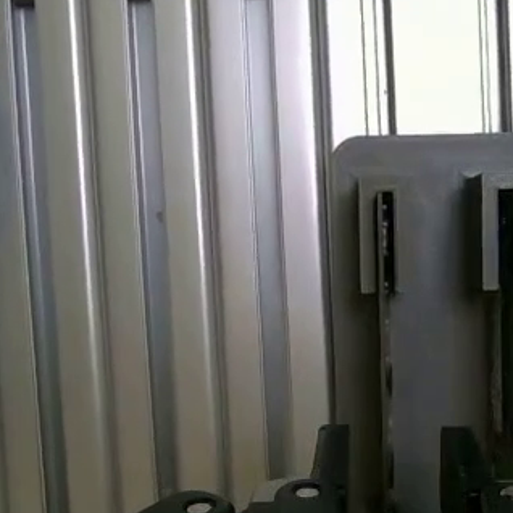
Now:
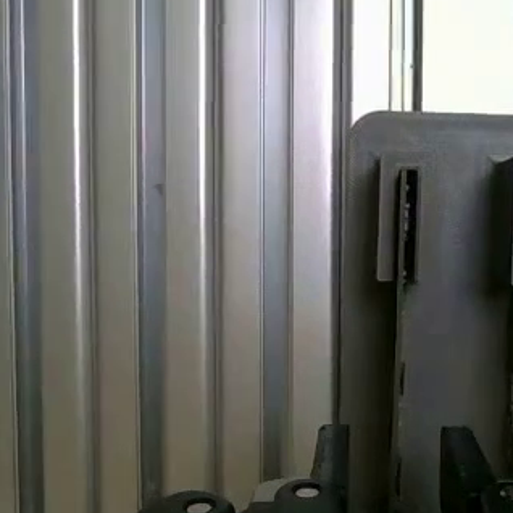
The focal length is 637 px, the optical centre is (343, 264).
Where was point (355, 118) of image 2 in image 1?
[336, 143]
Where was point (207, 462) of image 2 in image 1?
[216, 461]
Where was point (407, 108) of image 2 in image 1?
[383, 131]
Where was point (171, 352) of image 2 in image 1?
[179, 367]
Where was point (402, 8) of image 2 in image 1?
[374, 40]
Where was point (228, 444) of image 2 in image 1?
[235, 448]
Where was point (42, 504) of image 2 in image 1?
[68, 512]
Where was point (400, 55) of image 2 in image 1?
[374, 83]
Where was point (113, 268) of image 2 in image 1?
[122, 292]
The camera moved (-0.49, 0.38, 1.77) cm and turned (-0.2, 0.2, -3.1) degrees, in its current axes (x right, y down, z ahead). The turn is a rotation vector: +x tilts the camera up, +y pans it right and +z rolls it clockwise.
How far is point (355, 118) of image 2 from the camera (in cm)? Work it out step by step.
Match in image 1: (336, 143)
Lens distortion: small
With the camera's turn undone = (336, 143) rotated by (0.2, -0.2, 3.1) degrees = (340, 140)
Parallax in y = 140 − 118 = 22 px
Pixels from centre = 140 − 264 = -124 px
Depth = (focal length × move down − pixels from centre × move ahead) / parallax = (637 × 0.38 − (-124) × 1.77) / 22 = (242.06 − (-219.48)) / 22 = 461.54 / 22 = 21.0 cm
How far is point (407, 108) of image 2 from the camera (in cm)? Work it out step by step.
Match in image 1: (383, 131)
Lens distortion: small
With the camera's turn undone = (383, 131) rotated by (0.2, -0.2, 3.1) degrees = (388, 131)
Parallax in y = 131 − 108 = 23 px
Pixels from centre = 131 − 264 = -133 px
Depth = (focal length × move down − pixels from centre × move ahead) / parallax = (637 × 0.38 − (-133) × 1.77) / 23 = (242.06 − (-235.41)) / 23 = 477.47 / 23 = 20.8 cm
